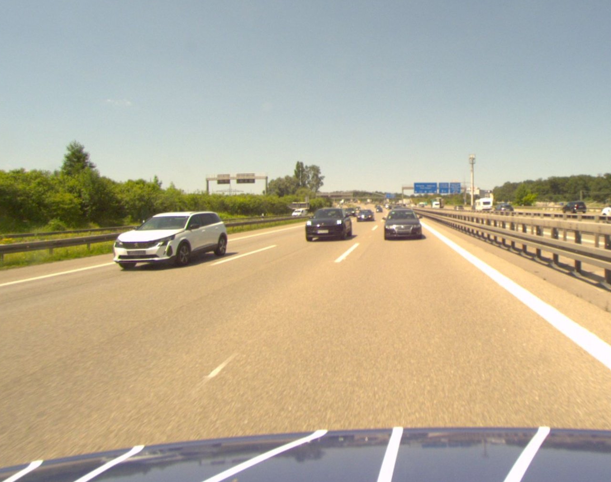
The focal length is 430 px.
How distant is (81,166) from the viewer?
59.0 metres

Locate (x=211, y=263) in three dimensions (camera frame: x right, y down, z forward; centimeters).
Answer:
(-287, 69, 1553)

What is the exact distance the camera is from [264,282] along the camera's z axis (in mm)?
10635

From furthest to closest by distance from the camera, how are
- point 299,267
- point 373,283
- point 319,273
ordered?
point 299,267 → point 319,273 → point 373,283

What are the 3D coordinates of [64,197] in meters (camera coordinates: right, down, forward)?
(-24.30, -4.81, 52.33)

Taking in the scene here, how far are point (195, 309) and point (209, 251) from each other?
7.25m

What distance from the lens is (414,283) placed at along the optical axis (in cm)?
910

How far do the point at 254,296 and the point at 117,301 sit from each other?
8.63 ft

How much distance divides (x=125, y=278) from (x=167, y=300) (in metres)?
4.21

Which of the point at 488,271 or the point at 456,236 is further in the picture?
the point at 456,236

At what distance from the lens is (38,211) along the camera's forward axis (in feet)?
167

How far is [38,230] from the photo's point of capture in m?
48.0

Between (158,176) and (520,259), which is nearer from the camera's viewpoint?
(520,259)

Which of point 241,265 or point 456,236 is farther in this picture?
point 456,236

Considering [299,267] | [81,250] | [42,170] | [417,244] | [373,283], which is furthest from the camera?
[42,170]

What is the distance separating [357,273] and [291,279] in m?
1.67

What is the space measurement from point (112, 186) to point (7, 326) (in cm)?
5180

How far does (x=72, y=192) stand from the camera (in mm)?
55872

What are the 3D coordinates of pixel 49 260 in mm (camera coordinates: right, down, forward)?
(-8629, 609, 17759)

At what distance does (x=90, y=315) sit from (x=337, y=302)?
419 cm

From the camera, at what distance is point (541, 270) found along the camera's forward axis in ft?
31.0

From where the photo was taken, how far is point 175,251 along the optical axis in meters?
13.6

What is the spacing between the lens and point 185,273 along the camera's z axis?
13169mm
